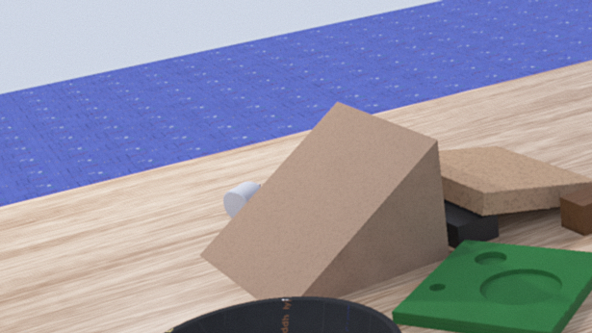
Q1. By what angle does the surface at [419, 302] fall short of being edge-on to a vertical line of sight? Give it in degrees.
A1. 90

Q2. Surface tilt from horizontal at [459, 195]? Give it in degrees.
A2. 78

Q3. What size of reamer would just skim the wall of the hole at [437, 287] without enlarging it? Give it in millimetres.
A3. 10

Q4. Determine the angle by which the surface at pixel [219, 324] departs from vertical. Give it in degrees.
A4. 28

